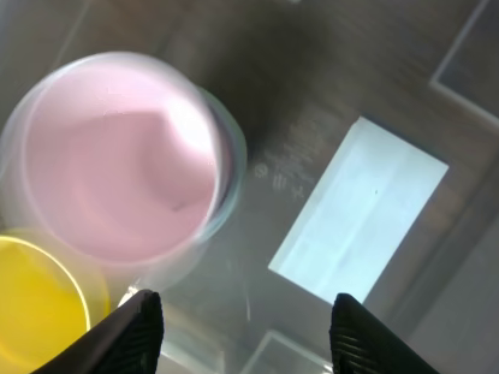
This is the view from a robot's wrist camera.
**Question:** If the yellow cup @ x=13, y=304 were pushed to the left in the image, would it end up nearer the photo's centre?
**Answer:** no

**Question:** Approaching the pink cup @ x=110, y=148 to sweep it over to the yellow cup @ x=13, y=304: come at it from the right or left, in camera terms?
**Answer:** right

